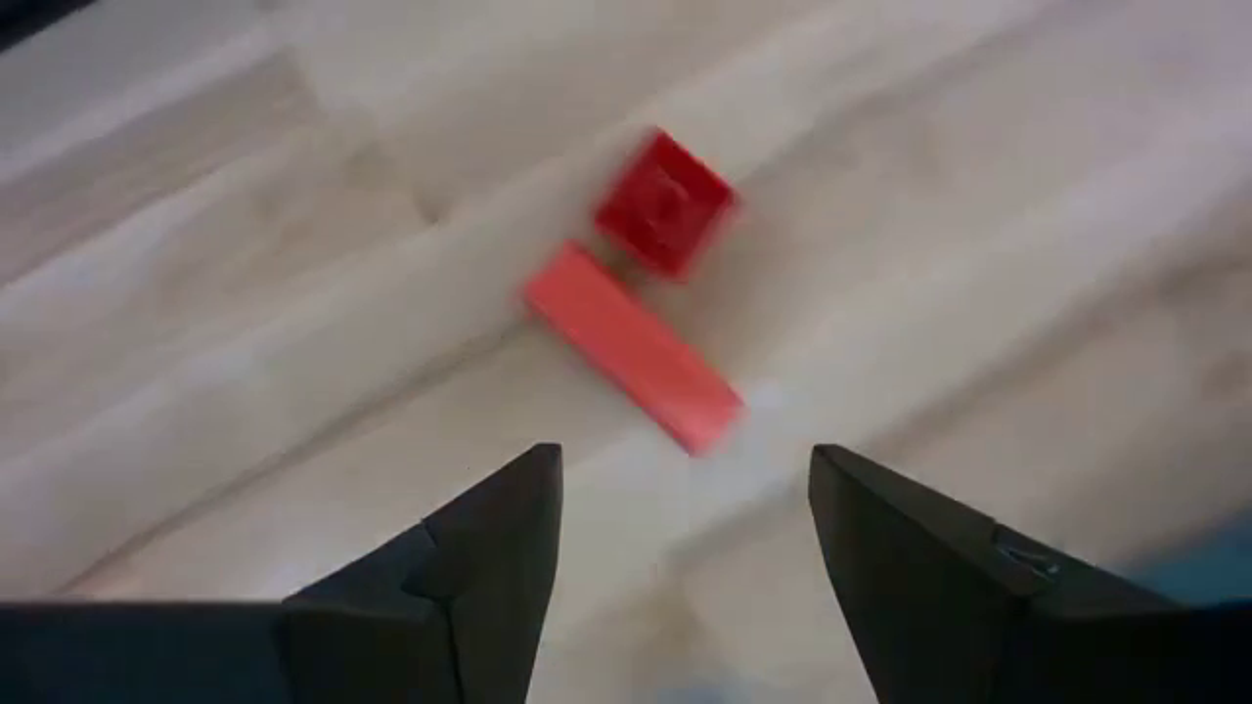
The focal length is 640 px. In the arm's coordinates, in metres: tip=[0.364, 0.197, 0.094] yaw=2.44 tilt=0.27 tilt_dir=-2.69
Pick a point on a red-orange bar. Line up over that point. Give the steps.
Red-orange bar: pixel (630, 347)
Where the gripper would land: (635, 392)
Offset right in the image ~ -0.002 m
Offset up in the image ~ 0.014 m
Image right, in the arm's axes = (cos(yaw), sin(yaw)) = (cos(2.44), sin(2.44)) = (-0.764, 0.645)
Image up, in the arm's axes = (-sin(yaw), cos(yaw)) = (-0.645, -0.764)
Move = offset right * image right + offset up * image up = -0.002 * (-0.764, 0.645) + 0.014 * (-0.645, -0.764) = (-0.008, -0.012) m
New position = tip + move = (0.364, 0.197) + (-0.008, -0.012) = (0.356, 0.185) m
Distance to move = sqrt((-0.008)**2 + (-0.012)**2) = 0.014 m
Already lined up (within 0.02 m)? 0.014 < 0.02, so yes
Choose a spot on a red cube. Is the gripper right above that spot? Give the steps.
Red cube: pixel (664, 200)
Where the gripper would land: (635, 392)
Offset right in the image ~ 0.008 m
Offset up in the image ~ 0.056 m
Image right, in the arm's axes = (cos(yaw), sin(yaw)) = (cos(2.44), sin(2.44)) = (-0.764, 0.645)
Image up, in the arm's axes = (-sin(yaw), cos(yaw)) = (-0.645, -0.764)
Move = offset right * image right + offset up * image up = 0.008 * (-0.764, 0.645) + 0.056 * (-0.645, -0.764) = (-0.042, -0.038) m
New position = tip + move = (0.364, 0.197) + (-0.042, -0.038) = (0.322, 0.159) m
Distance to move = sqrt((-0.042)**2 + (-0.038)**2) = 0.057 m
Lined up (within 0.02 m)? 0.057 >= 0.02, so no
